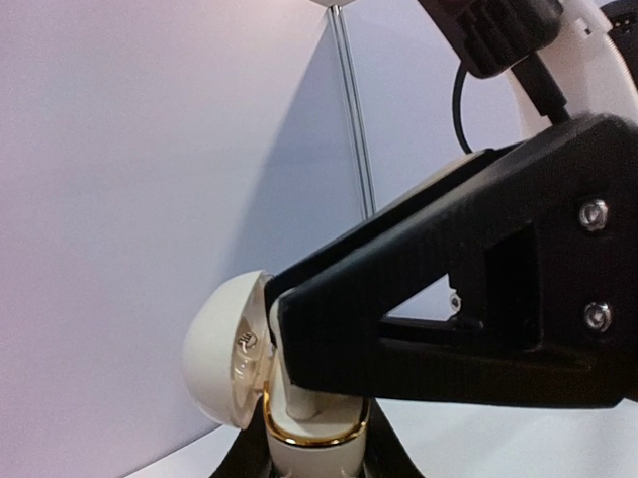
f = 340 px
Depth estimate for point x=132, y=362, please.
A) 18.7 in
B) 38.3 in
C) 26.7 in
A
i need the depth for point x=124, y=90
A) 9.2 in
B) 18.0 in
B
Please compare point x=163, y=336 and point x=83, y=386 and say which is nearer to the camera.
A) point x=163, y=336
B) point x=83, y=386
B
Tell me the distance from the viewpoint to point x=379, y=148.
A) 67.1 in
B) 34.7 in
B
Range to point x=166, y=317?
A) 32.0 in
B) 20.5 in
B
What depth would a depth sensor at the camera report for point x=281, y=85?
A) 123.3 in
B) 58.6 in
C) 27.9 in
D) 259.4 in
C
Calculate the distance from point x=83, y=386 to point x=163, y=336.
A) 9.6 in
B) 21.4 in
C) 14.3 in
D) 6.4 in
D
